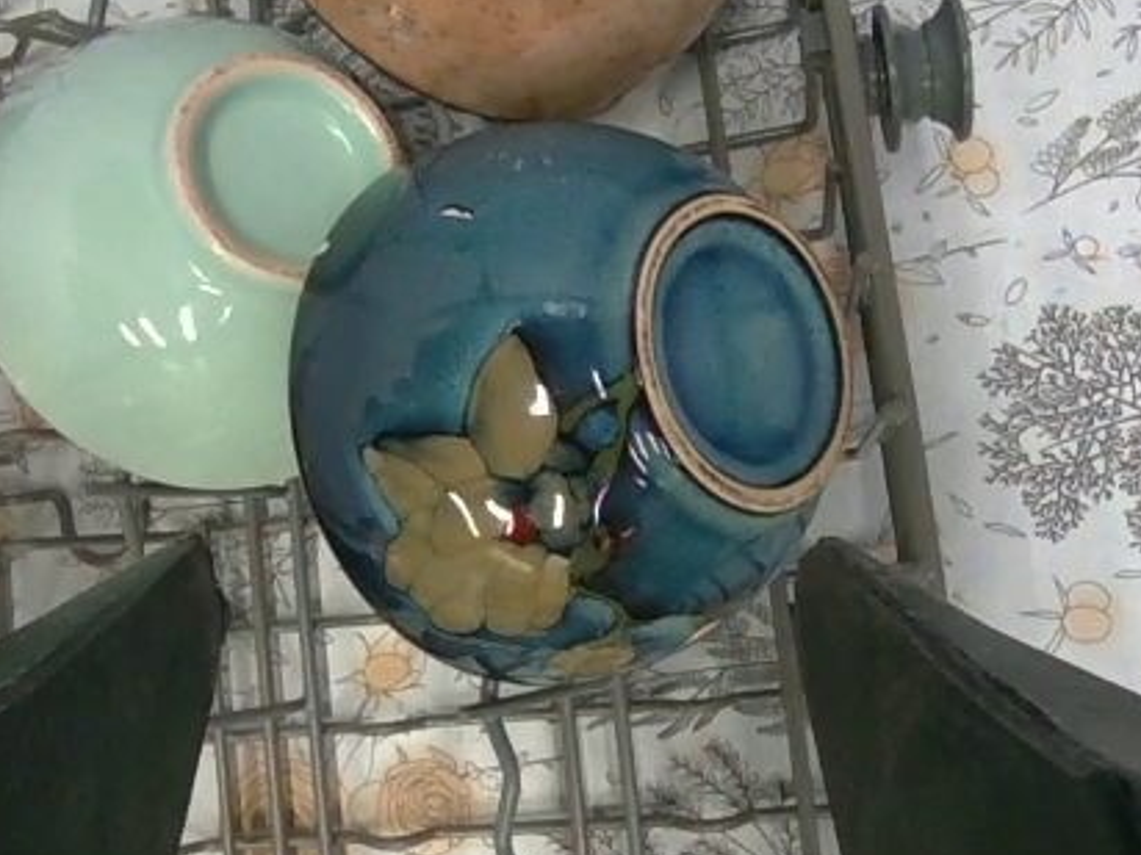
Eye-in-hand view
**For the shortest reach from an image edge to the glossy pale green bowl @ x=175, y=159, should the arm enter from the left or right edge?**
Left.

**To back away from the glossy pale green bowl @ x=175, y=159, should the gripper move toward the right or left side of the image?**
Right.

